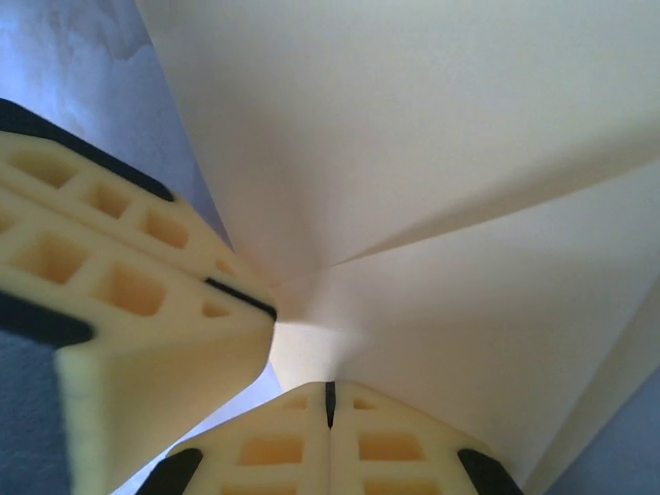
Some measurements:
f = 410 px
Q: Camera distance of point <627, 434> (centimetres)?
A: 6.1 cm.
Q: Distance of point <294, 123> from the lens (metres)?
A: 0.087 m.
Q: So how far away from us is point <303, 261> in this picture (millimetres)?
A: 93 mm.
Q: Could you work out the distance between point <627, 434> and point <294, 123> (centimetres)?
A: 8.0 cm.
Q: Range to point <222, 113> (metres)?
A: 0.099 m.
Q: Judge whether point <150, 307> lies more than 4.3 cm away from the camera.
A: Yes.
